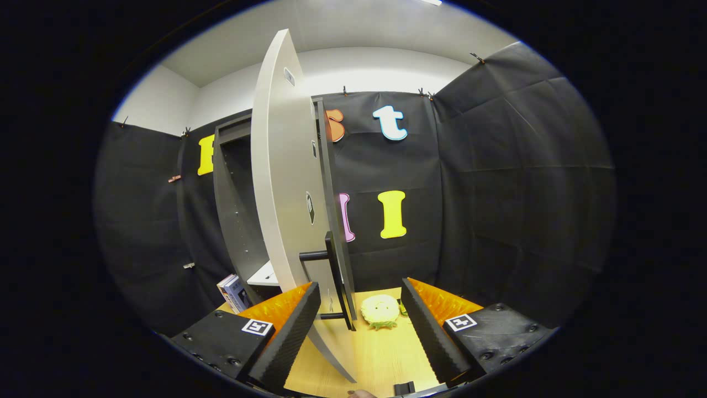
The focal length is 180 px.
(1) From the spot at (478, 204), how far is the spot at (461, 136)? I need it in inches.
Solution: 16.6in.
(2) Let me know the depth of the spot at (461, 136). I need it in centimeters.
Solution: 78.9cm.
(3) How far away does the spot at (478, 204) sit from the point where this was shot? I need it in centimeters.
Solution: 76.8cm.
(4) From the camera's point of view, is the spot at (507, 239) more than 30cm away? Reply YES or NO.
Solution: YES.
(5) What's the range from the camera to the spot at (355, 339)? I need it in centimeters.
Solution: 50.4cm.
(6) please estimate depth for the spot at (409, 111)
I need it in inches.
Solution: 38.2in.
